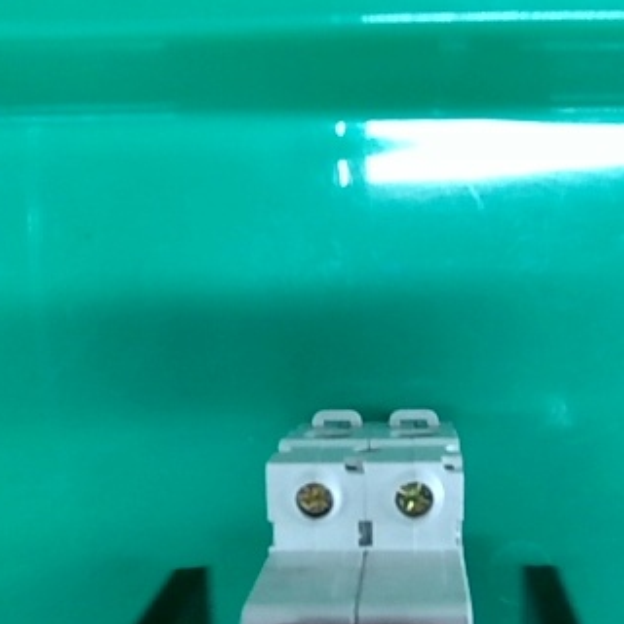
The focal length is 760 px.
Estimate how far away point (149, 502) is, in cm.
17.7
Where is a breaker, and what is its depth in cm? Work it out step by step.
Position in the image: (361, 613)
Edges: (248, 598), (468, 598)
Size in the image = 468 - 248 = 220 px
Real size ≈ 3.6 cm
Distance from the camera = focal length · real size / size in the image = 760 · 3.6 / 220 = 12.4 cm
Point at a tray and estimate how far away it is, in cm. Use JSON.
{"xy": [371, 26], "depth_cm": 14.3}
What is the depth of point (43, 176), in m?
0.168
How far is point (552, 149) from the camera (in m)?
0.168
